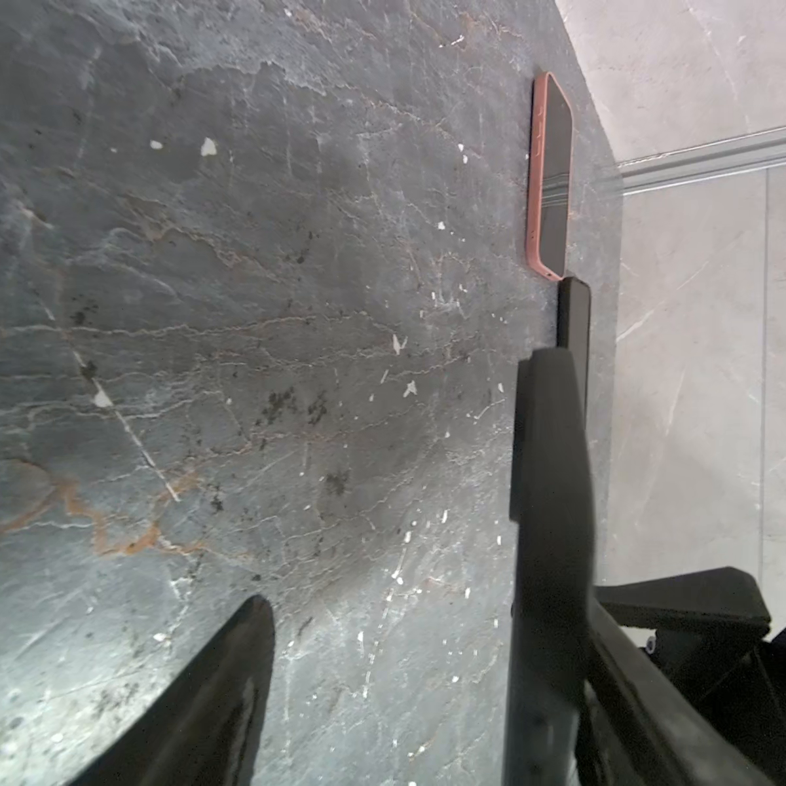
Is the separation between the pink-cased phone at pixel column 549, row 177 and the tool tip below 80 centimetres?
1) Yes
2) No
1
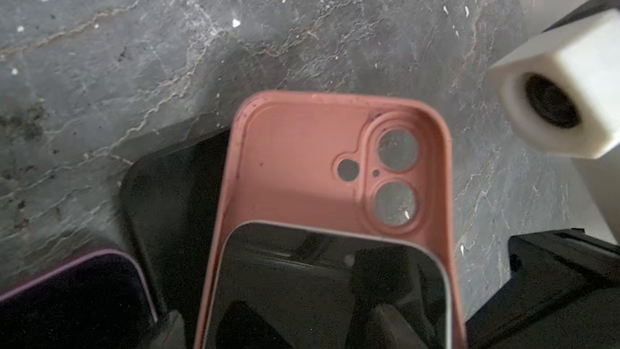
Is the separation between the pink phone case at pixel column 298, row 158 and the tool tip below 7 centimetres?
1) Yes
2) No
1
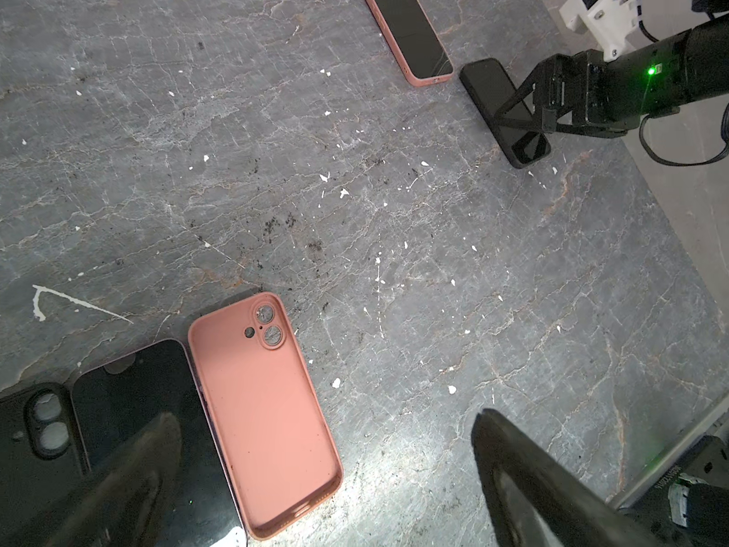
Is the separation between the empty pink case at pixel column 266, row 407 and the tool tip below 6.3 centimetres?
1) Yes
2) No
2
